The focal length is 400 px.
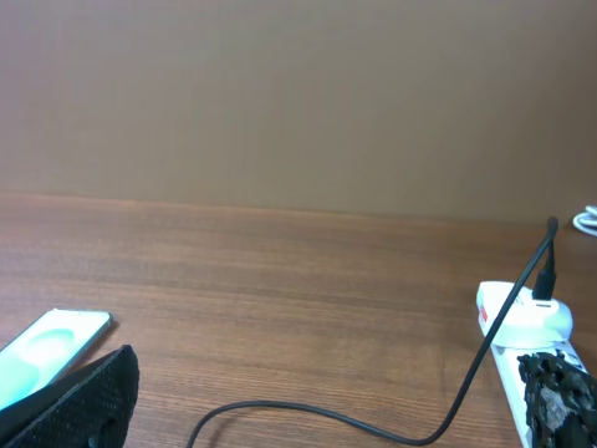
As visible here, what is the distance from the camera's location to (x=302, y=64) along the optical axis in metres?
0.559

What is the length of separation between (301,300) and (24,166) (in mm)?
564

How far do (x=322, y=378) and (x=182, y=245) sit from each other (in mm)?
294

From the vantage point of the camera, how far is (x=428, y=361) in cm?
34.6

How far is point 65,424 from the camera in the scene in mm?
74

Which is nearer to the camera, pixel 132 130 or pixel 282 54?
pixel 282 54

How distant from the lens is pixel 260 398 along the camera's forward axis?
1.043 feet

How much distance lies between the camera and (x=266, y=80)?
1.895 feet

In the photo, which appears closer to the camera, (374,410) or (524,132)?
(374,410)

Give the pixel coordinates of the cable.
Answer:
[485, 347]

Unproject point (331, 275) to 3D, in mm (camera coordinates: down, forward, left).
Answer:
(61, 476, -40)

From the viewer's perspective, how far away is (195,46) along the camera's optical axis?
57.5cm

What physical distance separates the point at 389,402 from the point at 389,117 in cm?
39.5

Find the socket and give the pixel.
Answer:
[524, 316]

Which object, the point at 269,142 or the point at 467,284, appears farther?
the point at 269,142

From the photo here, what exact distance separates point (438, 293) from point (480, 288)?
0.049 m

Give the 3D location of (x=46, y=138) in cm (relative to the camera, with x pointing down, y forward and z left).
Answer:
(-13.7, 67.9, 40.2)

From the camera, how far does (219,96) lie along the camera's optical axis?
0.600 metres

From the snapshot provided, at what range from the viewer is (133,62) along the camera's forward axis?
0.601 m
